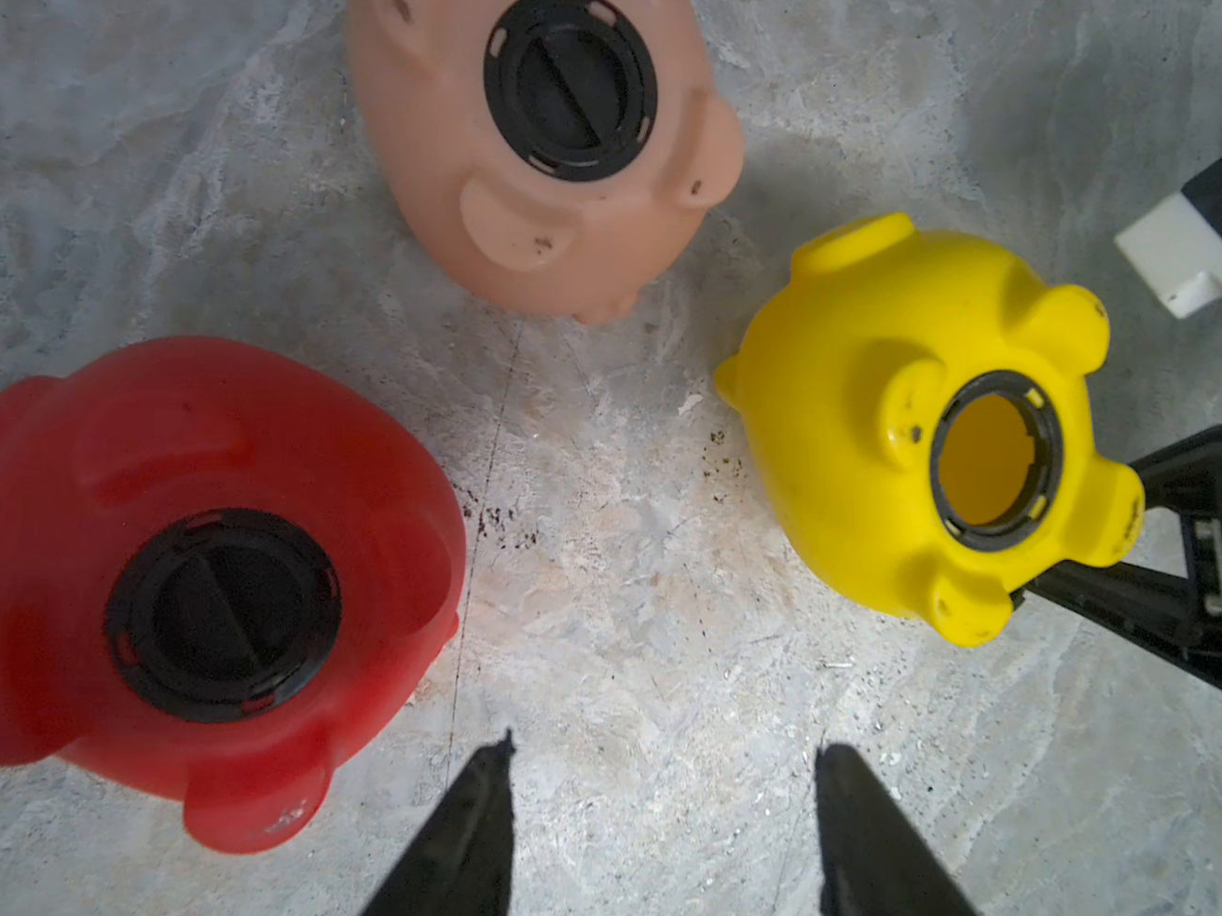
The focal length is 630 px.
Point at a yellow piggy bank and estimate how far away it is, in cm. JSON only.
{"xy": [900, 383], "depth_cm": 15.4}
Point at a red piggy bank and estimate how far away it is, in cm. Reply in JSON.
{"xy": [199, 569], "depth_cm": 13.8}
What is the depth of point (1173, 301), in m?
0.191
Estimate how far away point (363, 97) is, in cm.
17.1
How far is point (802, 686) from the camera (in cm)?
25.1
